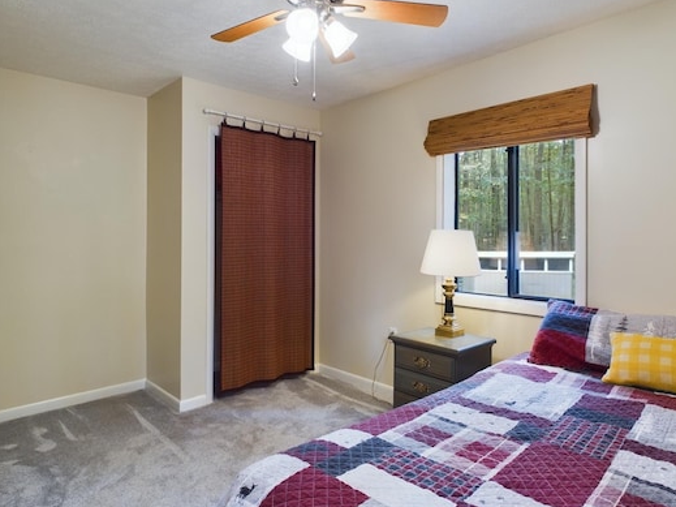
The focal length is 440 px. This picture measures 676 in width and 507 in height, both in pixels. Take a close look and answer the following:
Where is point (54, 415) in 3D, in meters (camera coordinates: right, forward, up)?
(-2.04, 3.26, -1.15)

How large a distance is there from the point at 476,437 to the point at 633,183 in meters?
1.62

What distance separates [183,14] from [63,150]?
1723 millimetres

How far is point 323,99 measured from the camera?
3710 mm

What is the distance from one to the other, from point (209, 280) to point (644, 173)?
9.49 ft

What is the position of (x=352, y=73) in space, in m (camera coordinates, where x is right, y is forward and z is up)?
(0.10, 3.05, 1.27)

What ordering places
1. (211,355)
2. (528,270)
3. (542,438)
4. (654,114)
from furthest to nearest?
(211,355)
(528,270)
(654,114)
(542,438)

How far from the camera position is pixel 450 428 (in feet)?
4.83

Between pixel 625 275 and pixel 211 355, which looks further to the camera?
pixel 211 355

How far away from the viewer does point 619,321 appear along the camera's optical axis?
6.78 feet

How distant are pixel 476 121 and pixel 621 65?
0.84m

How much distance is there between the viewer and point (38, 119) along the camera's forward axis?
127 inches

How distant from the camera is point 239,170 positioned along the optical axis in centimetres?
346

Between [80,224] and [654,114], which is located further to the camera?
[80,224]

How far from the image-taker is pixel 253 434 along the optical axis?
2.91 meters

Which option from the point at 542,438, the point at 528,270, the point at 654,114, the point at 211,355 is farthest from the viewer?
the point at 211,355

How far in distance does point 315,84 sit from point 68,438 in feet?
9.59

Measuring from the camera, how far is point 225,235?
3.42 meters

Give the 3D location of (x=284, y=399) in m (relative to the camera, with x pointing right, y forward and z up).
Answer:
(-0.41, 3.48, -1.13)

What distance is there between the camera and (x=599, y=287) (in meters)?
2.33

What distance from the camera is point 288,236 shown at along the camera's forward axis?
3847 mm

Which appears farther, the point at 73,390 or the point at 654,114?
the point at 73,390

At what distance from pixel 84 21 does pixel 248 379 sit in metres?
2.68
